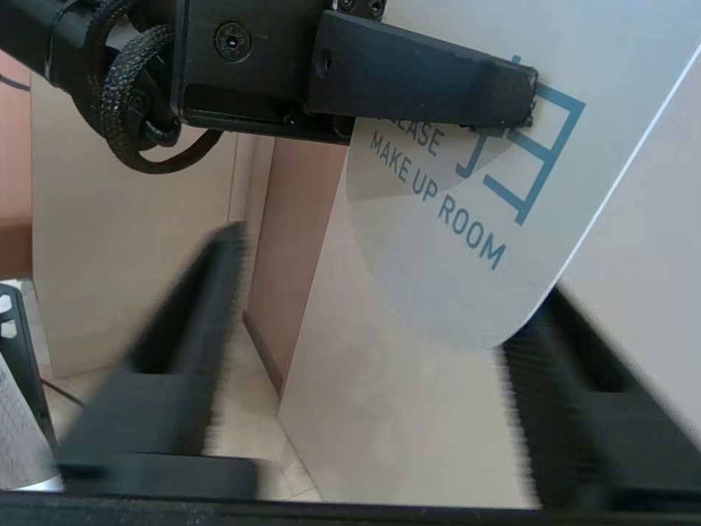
camera range to point 509,93 = 114 mm
point 659,57 or point 503,157 nearer camera = point 659,57
camera-to-point 8,466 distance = 347 mm
range to point 205,44 = 155 mm
point 503,157–point 617,312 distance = 370 mm
depth to point 617,312 = 429 mm
